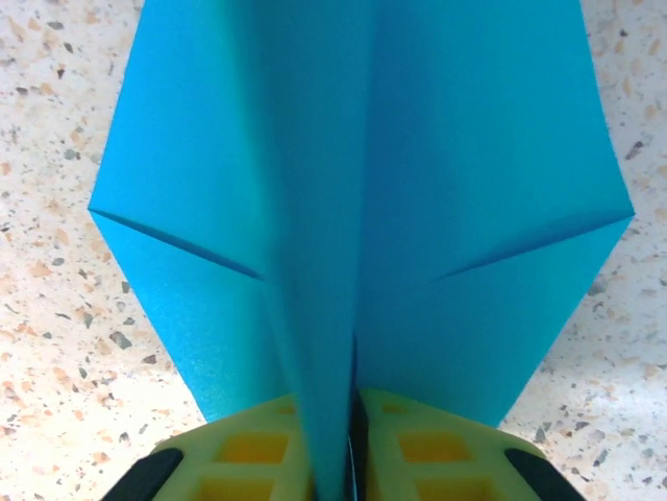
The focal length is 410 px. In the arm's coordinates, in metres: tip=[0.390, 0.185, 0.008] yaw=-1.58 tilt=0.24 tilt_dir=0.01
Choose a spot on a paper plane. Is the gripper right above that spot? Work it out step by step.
Paper plane: pixel (417, 157)
Spot straight below the gripper: (341, 406)
Gap right in the picture ≈ 0.014 m
Gap up in the picture ≈ 0.055 m
Picture right, in the arm's axes = (cos(yaw), sin(yaw)) = (cos(-1.58), sin(-1.58)) = (-0.009, -1.000)
Picture up, in the arm's axes = (-sin(yaw), cos(yaw)) = (1.000, -0.009)
Move = gap right × picture right + gap up × picture up = 0.014 × (-0.009, -1.000) + 0.055 × (1.000, -0.009) = (0.055, -0.014) m
Target = tip + move = (0.390, 0.185) + (0.055, -0.014) = (0.445, 0.171) m
Distance to move = √(0.055² + (-0.014)²) = 0.057 m
Lined up (within 0.02 m)? 0.057 ≥ 0.02, so no
